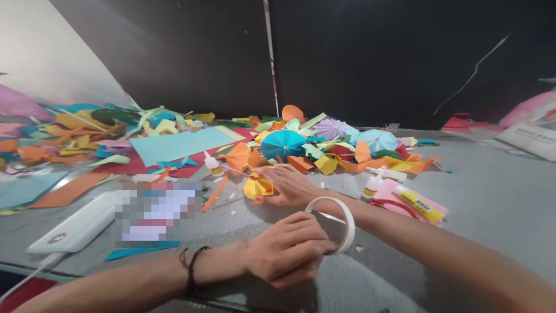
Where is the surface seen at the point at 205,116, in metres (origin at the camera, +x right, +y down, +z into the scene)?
(-0.375, -0.276, 0.888)

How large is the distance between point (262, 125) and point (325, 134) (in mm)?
292

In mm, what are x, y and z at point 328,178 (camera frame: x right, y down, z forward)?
(143, 82, 420)

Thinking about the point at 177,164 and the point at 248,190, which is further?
the point at 177,164

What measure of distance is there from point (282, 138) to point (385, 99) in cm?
157.6

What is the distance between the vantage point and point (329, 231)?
284 mm

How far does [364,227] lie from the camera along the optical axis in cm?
21.4

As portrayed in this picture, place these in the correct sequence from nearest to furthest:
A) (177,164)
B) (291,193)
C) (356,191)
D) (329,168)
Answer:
(291,193) < (356,191) < (329,168) < (177,164)

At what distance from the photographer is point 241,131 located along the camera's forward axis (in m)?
0.735

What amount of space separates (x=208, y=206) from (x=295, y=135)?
1.069 feet

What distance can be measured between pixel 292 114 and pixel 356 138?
323 millimetres

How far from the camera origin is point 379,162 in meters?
0.434

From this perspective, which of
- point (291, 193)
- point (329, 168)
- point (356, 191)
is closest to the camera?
point (291, 193)

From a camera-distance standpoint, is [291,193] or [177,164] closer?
[291,193]

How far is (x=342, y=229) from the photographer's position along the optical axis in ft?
0.930

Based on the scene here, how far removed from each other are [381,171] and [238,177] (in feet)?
1.326

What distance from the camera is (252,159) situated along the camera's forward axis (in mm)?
438

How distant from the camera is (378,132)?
50.6cm

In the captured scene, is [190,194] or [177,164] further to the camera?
[177,164]

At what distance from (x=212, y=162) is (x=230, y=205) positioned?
15.7 centimetres

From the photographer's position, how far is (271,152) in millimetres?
464

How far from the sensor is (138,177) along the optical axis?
1.511 feet

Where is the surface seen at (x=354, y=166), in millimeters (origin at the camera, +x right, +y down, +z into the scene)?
(215, 37, 414)
